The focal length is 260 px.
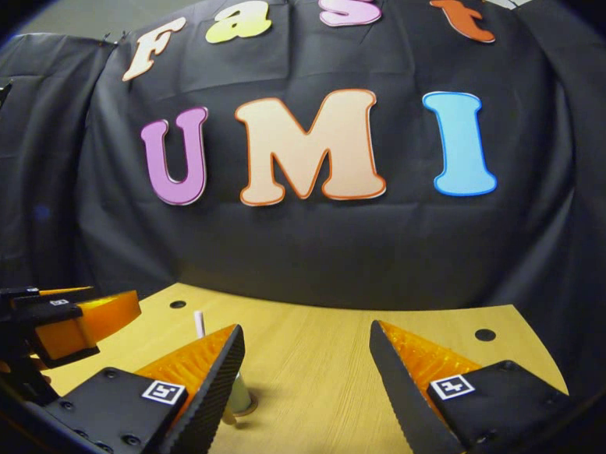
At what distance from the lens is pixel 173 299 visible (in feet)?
2.285

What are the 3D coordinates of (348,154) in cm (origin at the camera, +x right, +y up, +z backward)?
(9.6, 17.5, -50.6)

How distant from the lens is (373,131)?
0.479 m

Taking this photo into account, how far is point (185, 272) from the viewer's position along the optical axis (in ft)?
2.415

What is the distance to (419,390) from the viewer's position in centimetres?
6.5

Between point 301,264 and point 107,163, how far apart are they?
2.693 ft

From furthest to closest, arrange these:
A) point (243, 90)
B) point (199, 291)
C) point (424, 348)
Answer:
point (199, 291), point (243, 90), point (424, 348)

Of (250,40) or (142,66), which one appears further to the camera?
(142,66)

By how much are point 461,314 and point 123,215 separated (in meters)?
1.131

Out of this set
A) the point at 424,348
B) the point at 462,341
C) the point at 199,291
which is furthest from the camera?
the point at 199,291

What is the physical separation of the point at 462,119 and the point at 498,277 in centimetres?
46.5

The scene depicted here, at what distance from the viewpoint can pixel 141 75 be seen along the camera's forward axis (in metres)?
0.558

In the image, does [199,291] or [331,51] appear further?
[199,291]

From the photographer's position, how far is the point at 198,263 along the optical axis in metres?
0.705

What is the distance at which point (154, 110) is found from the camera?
0.582 metres

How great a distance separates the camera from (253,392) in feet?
1.167

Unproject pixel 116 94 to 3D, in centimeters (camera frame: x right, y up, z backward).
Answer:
(-69.7, 54.8, -60.1)

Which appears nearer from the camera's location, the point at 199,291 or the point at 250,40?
the point at 250,40

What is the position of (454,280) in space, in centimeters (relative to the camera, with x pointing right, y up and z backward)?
(38.0, -15.7, -53.7)

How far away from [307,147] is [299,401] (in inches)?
22.49

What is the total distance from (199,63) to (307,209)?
0.556 m

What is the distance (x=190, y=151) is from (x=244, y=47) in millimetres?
346

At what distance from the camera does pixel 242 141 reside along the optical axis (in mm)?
553
